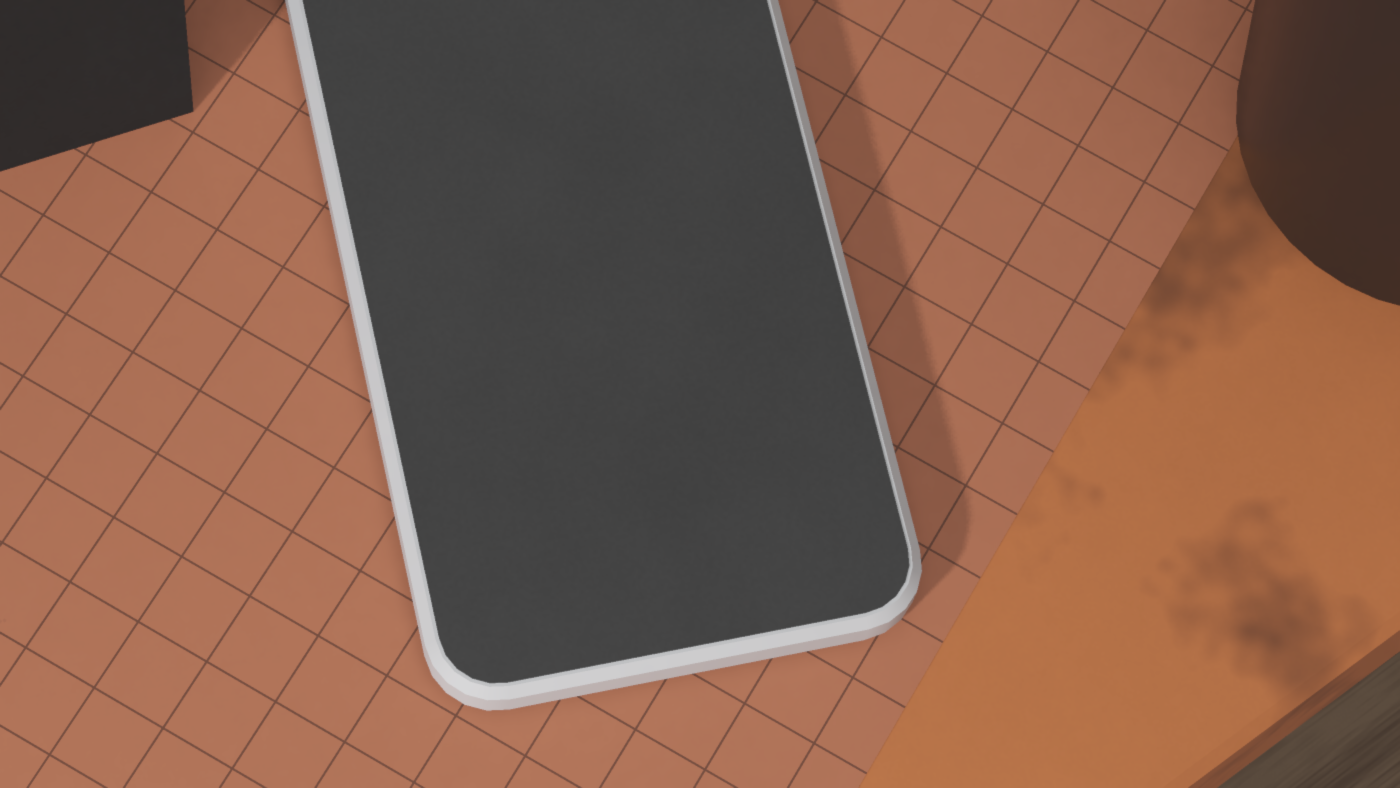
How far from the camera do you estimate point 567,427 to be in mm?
588

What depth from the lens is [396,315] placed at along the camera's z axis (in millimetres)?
592

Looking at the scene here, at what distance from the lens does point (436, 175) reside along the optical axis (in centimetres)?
60.0

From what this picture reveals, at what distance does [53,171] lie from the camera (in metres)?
0.605

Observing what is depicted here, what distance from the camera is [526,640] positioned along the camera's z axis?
57.6 centimetres

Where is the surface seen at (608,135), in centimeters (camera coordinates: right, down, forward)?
(-1.4, -3.8, 60.5)

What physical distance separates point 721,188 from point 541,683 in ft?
0.265

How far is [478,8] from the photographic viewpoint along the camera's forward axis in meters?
0.611

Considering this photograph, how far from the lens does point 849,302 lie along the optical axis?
59.9 centimetres

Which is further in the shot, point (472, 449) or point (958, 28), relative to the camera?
point (958, 28)

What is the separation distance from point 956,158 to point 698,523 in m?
0.074

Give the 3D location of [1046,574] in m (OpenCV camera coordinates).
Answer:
(0.050, 0.026, 0.595)

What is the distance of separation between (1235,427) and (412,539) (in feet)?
0.406

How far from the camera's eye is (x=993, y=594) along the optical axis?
1.945 feet

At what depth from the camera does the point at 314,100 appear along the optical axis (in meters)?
0.604

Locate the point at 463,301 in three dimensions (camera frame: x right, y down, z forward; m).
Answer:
(-0.034, -0.013, 0.594)

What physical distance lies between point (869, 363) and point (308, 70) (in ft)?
0.308

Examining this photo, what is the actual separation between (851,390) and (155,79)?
0.364 feet
